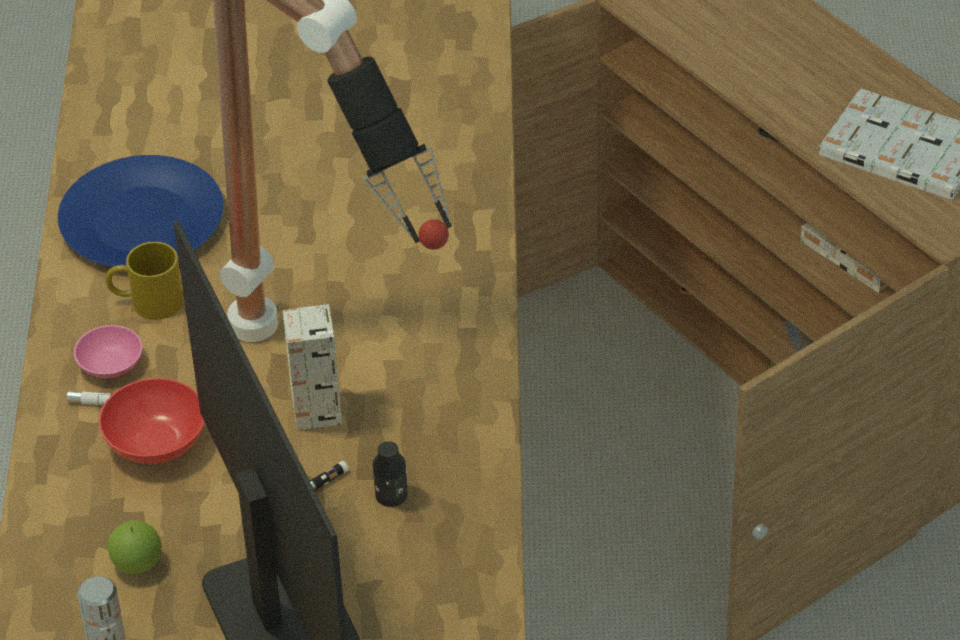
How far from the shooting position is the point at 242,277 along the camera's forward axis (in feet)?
14.195

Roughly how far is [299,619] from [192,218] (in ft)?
3.107

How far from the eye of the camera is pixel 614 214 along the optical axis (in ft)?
18.241

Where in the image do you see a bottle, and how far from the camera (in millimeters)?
(390,475), 4133 millimeters

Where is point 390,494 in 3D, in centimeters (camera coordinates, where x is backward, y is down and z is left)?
(-416.2, 25.0, 12.8)

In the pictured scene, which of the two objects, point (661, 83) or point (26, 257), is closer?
point (661, 83)

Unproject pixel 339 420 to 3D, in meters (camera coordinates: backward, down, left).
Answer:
(-4.291, 0.149, 0.208)

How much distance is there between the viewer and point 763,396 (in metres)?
4.545

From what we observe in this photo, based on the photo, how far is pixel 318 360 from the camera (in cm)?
419.5

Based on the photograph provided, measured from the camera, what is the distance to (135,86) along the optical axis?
4857 mm

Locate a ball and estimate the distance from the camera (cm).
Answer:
(433, 234), 403.8 cm

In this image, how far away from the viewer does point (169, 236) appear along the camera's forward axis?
180.72 inches

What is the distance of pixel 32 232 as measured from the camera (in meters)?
5.776

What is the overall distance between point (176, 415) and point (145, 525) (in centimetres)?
26.7

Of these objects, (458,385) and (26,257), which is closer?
(458,385)

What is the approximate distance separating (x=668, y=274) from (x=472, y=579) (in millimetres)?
1486

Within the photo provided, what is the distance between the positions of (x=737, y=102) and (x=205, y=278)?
4.760 feet

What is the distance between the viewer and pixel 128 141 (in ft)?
15.616

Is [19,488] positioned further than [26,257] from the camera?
No
